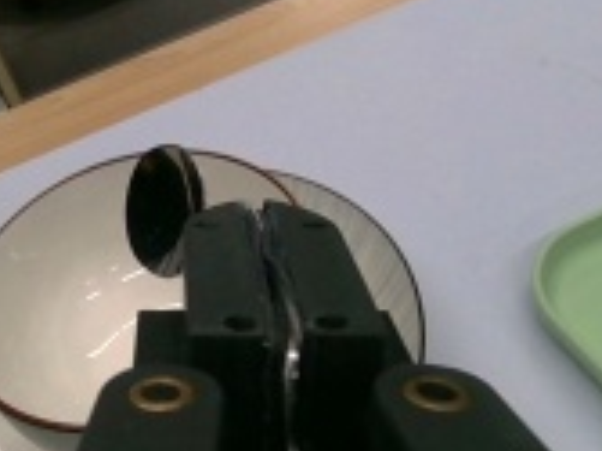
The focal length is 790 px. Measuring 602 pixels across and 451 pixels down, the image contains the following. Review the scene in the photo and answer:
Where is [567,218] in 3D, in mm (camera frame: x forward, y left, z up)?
(331, -104, 3)

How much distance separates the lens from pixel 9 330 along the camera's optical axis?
24.9 centimetres

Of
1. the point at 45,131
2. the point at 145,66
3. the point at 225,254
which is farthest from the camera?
the point at 145,66

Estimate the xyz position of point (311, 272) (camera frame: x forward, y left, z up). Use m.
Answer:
(0.096, -0.001, -0.006)

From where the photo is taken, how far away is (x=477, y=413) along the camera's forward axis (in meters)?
0.073

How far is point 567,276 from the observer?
1.005ft

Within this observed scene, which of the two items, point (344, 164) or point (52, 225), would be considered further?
point (344, 164)

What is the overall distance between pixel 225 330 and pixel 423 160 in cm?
29.4

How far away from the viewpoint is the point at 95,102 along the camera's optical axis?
47.6 cm

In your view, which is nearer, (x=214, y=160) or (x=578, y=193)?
(x=214, y=160)

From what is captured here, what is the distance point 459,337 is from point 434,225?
0.190 ft

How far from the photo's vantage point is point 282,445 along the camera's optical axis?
3.36 inches

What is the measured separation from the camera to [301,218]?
4.85 inches

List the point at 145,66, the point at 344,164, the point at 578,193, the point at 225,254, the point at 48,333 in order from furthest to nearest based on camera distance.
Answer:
the point at 145,66
the point at 344,164
the point at 578,193
the point at 48,333
the point at 225,254

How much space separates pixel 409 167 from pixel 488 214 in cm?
4.4

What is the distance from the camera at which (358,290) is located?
3.65 inches

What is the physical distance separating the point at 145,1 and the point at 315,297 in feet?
5.789

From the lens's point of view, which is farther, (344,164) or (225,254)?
(344,164)

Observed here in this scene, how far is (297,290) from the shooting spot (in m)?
0.091

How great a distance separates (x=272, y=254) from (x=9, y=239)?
18.0 cm

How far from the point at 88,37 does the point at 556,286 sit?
1.541 m

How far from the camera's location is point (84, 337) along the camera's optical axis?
27.0 cm

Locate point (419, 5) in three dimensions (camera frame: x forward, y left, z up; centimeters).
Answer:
(46.1, -6.5, 12.5)
